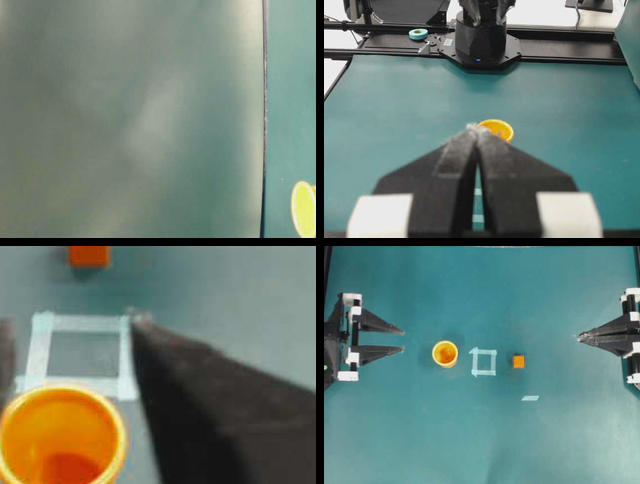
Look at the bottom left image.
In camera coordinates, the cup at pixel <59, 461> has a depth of 14 inches.
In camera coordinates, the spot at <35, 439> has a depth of 14 inches.
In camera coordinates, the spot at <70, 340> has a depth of 16 inches.
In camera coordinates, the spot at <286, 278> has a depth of 18 inches.
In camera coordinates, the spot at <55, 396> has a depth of 13 inches.
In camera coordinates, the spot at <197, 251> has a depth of 18 inches.
